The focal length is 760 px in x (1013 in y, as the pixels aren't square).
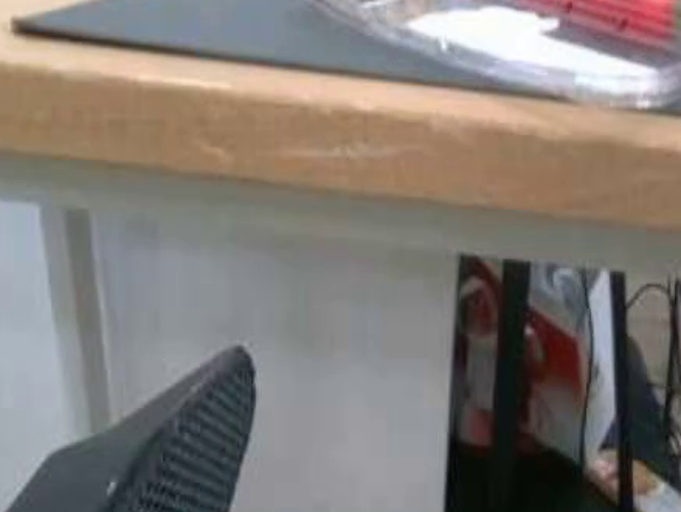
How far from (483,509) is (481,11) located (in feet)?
3.059

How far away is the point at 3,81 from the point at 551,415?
1.081 m

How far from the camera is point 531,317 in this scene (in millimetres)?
1123

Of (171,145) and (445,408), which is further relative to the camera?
(445,408)

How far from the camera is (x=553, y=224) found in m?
0.235

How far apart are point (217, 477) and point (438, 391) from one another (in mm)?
891

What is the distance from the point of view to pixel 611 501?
118.8 centimetres

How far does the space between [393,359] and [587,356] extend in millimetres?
320

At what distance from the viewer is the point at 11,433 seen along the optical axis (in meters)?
1.101

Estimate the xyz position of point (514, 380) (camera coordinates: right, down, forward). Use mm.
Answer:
(258, 140, 1081)

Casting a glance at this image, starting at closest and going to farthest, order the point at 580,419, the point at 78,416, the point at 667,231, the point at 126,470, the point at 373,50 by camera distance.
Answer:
the point at 126,470 → the point at 667,231 → the point at 373,50 → the point at 78,416 → the point at 580,419

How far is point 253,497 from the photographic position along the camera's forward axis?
106.7 centimetres

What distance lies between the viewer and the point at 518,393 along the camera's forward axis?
1.090 metres

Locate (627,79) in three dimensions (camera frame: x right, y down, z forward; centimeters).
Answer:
(9.5, -4.4, 23.6)

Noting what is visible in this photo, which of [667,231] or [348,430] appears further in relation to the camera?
[348,430]

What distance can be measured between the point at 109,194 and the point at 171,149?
3.4cm

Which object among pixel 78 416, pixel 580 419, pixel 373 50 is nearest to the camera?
pixel 373 50

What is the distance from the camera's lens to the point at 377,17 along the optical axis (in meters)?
0.297

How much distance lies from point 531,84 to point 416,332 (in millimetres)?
729

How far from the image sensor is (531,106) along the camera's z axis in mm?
240

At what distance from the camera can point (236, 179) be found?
0.243 meters

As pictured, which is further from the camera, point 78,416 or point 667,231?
point 78,416

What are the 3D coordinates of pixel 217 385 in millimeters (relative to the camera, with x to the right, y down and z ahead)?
(-16, 13, 108)
